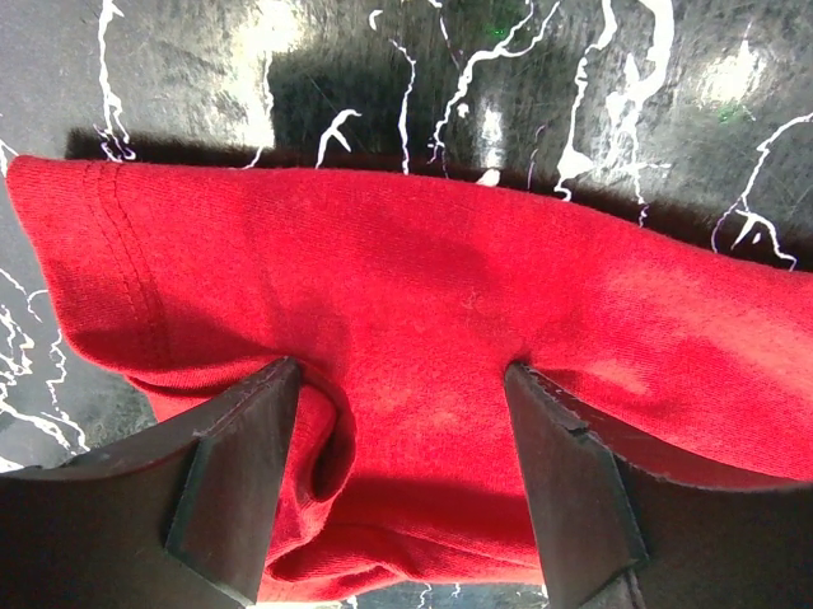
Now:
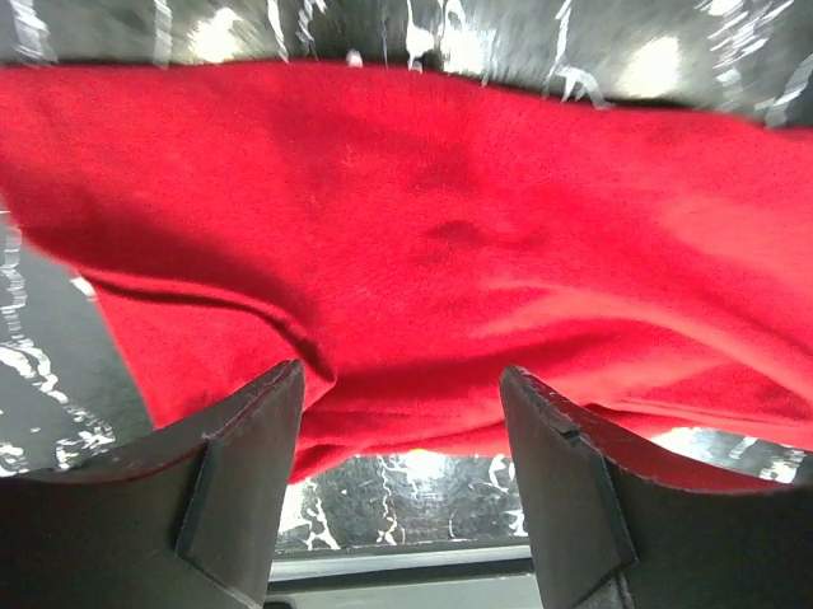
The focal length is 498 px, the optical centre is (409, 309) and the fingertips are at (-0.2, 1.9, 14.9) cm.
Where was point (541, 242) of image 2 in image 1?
[677, 411]
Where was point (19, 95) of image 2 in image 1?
[82, 190]
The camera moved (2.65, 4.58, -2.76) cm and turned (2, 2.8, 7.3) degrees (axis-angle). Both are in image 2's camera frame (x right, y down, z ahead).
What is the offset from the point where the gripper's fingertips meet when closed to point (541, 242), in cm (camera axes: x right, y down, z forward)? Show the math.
Match in image 1: (677, 411)
Lens distortion: small
Corrected for the turn = (677, 411) rotated by (-2, -2.8, -7.3) degrees = (660, 394)
Parallax in y = 394 - 242 = 152 px
Pixels from centre = 394 - 309 = 85 px
Depth = (focal length * move down - pixels from centre * move ahead) / parallax = (498 * 4.58 - 85 * (-2.76)) / 152 = (2280.84 - (-234.6)) / 152 = 2515.44 / 152 = 16.5 cm
Right of the camera = (x - centre x) * depth / focal length = (541 - 409) * 16.5 / 498 = 4.4 cm
Down from the camera = (y - centre y) * depth / focal length = (242 - 309) * 16.5 / 498 = -2.2 cm
From the fingertips = (right, down, depth) - fingertips = (4.4, -2.2, 16.5) - (-0.2, 1.9, 14.9) = (4.6, -4.1, 1.6) cm
Would closing now pinch that exact spot? no
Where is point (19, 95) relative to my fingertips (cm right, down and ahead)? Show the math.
Match in image 1: (82, 190)
Lens distortion: small
Corrected for the turn = (82, 190) rotated by (-2, -2.8, -7.3) degrees = (36, 250)
Parallax in y = 250 - 95 = 155 px
Pixels from centre = 250 - 309 = -59 px
Depth = (focal length * move down - pixels from centre * move ahead) / parallax = (498 * 4.58 - (-59) * (-2.76)) / 155 = (2280.84 - 162.84) / 155 = 2118 / 155 = 13.7 cm
Right of the camera ~ -10.9 cm
Down from the camera ~ -6.0 cm
From the fingertips = (right, down, depth) - fingertips = (-10.9, -6.0, 13.7) - (-0.2, 1.9, 14.9) = (-10.7, -7.9, -1.2) cm
Would closing now pinch that exact spot? no
